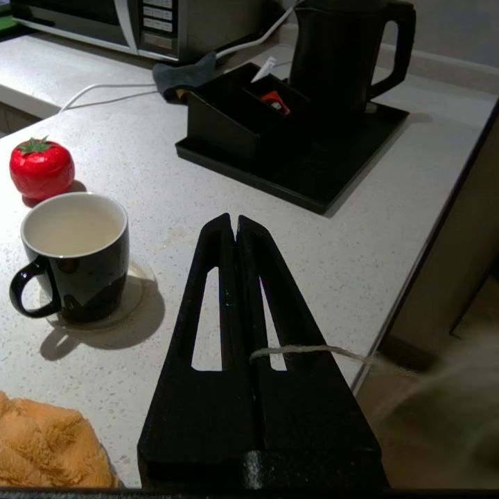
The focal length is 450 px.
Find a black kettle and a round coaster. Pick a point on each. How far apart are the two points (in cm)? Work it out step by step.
Black kettle: at (341, 23), depth ≈ 64.8 cm
Round coaster: at (141, 276), depth ≈ 48.8 cm
Difference across the image ≈ 44.6 cm
Depth difference = 64.8 − 48.8 = 16.0 cm
Total distance = √(difference across the image² + depth difference²) = √(44.6² + 16.0²) = 47.4 cm
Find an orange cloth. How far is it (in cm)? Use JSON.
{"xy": [20, 442], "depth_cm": 31.0}
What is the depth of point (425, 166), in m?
0.687
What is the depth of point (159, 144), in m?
0.710
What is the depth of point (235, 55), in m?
1.008
